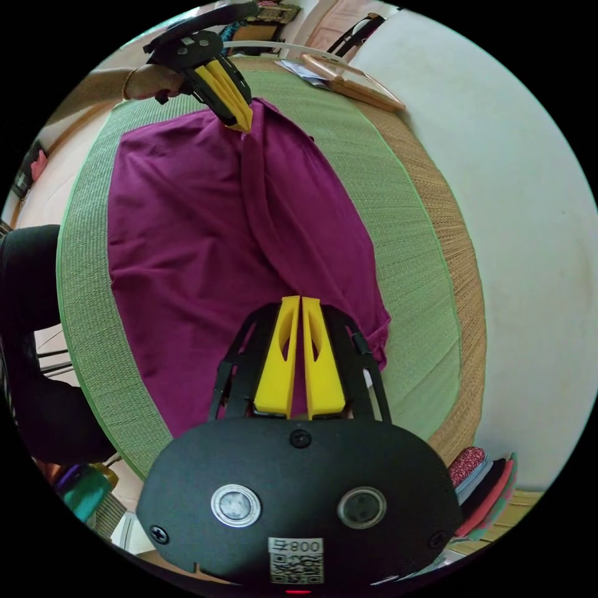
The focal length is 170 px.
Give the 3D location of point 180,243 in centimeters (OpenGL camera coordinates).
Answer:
(-18.0, 9.2, -21.4)

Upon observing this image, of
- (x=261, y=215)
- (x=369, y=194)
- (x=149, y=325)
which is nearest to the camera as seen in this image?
(x=149, y=325)

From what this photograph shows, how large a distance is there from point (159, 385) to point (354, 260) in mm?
383

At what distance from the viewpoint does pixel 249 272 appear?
0.813ft

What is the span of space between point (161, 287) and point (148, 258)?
53mm

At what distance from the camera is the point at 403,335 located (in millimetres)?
349

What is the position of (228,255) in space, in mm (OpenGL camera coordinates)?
(-108, 74, -238)

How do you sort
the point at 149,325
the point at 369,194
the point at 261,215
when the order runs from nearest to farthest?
the point at 149,325 → the point at 261,215 → the point at 369,194

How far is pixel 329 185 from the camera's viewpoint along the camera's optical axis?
0.303m

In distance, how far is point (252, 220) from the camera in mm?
248

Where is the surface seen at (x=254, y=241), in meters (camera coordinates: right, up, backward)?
(-0.073, 0.099, -0.252)

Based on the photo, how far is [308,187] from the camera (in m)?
0.290

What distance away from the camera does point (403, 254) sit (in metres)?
0.367

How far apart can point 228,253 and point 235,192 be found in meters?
0.112

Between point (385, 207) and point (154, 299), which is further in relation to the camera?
point (385, 207)

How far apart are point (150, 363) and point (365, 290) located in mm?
374

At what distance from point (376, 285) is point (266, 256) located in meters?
0.213

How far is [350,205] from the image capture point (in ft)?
1.032

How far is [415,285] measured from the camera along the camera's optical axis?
14.64 inches

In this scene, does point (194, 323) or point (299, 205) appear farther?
point (299, 205)

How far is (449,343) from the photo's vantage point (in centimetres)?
41.0

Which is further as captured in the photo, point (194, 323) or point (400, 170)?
point (400, 170)

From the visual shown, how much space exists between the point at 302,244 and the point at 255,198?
0.367ft
